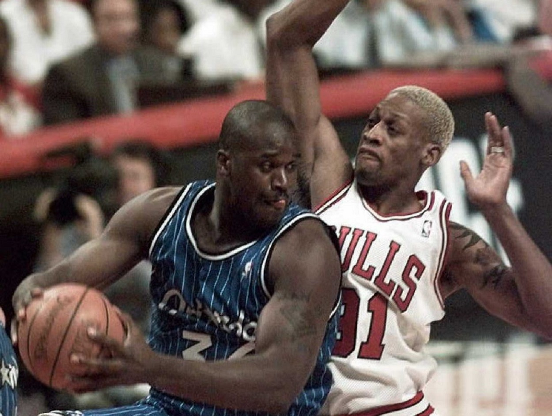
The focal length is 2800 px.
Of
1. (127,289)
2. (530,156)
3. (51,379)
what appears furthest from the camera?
(530,156)

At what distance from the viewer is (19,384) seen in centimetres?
1667

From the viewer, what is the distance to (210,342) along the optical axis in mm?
9633

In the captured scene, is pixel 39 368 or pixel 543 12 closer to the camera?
pixel 39 368

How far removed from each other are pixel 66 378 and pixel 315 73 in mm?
2485

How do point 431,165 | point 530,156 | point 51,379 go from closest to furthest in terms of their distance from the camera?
point 51,379 < point 431,165 < point 530,156

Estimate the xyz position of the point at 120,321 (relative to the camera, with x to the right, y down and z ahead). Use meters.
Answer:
(-0.48, 0.35, 8.59)

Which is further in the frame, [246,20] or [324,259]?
[246,20]

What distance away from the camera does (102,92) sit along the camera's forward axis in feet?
66.1

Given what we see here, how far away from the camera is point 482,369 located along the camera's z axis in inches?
731

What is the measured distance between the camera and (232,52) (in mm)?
22359

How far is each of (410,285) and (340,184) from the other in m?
0.53

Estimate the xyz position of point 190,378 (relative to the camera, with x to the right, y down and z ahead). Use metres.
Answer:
(-0.26, 0.51, 8.45)

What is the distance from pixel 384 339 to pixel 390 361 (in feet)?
0.30

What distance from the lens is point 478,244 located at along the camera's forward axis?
10.6 metres

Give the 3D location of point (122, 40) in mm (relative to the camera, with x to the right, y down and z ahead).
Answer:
(-1125, -1234, 20594)

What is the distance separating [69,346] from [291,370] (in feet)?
2.34

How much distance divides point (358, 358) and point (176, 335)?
73cm

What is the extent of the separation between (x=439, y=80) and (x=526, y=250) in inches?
415

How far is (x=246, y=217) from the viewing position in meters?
9.47

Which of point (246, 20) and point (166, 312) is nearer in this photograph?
point (166, 312)

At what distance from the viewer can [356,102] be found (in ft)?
65.0

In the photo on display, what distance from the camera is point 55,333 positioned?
8734 millimetres
